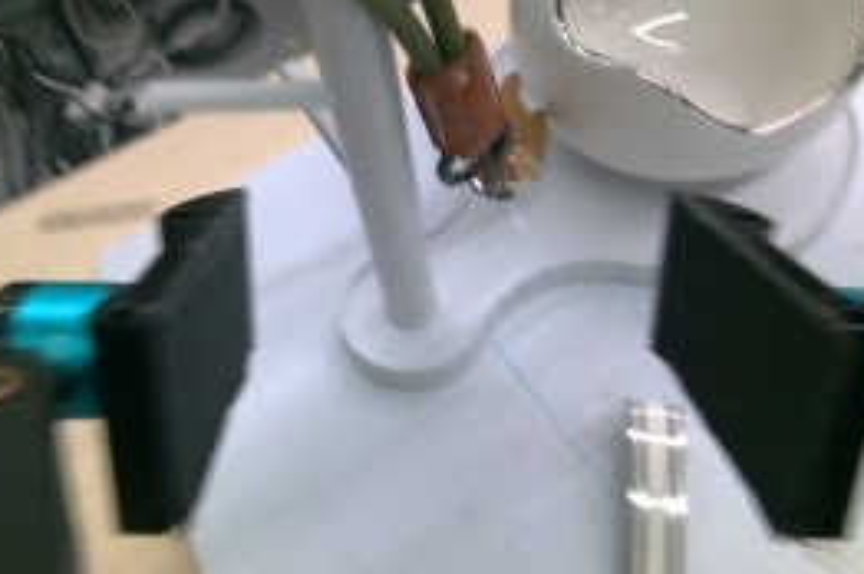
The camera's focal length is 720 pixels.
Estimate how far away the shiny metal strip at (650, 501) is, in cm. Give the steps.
Physical span ≈ 1.8 cm
Opposite edges: (628, 501), (687, 501)
Span in the image = 687 − 628 = 59 px
Distance from the camera = focal length × physical span ÷ span in the image = 720 × 1.8 ÷ 59 = 22.0 cm
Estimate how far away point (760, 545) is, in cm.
22.7
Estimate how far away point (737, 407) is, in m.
0.085
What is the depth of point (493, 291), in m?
0.282
